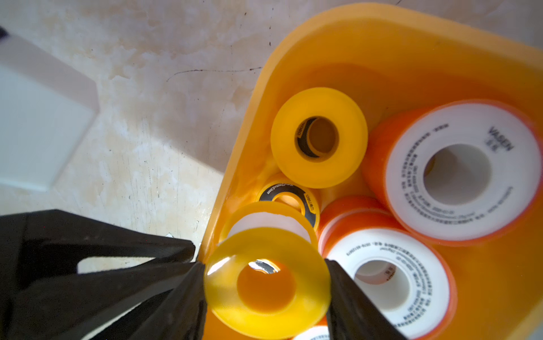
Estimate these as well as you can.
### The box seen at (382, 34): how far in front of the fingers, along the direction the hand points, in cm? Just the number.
5.5

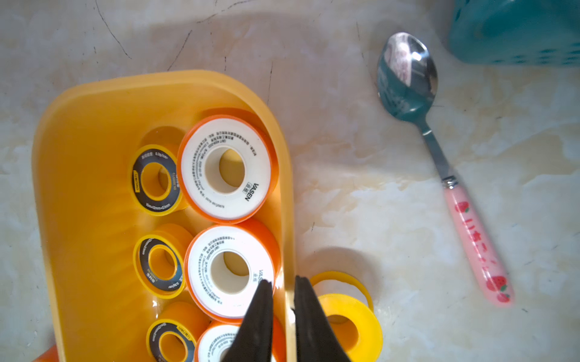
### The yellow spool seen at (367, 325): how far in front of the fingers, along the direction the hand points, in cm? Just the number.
1.9

